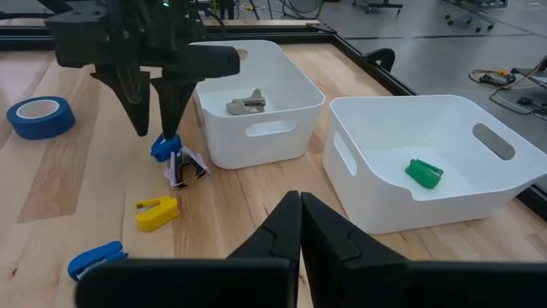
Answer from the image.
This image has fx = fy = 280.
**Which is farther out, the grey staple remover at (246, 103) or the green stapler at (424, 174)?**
the grey staple remover

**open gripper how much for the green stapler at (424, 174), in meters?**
roughly 0.027 meters

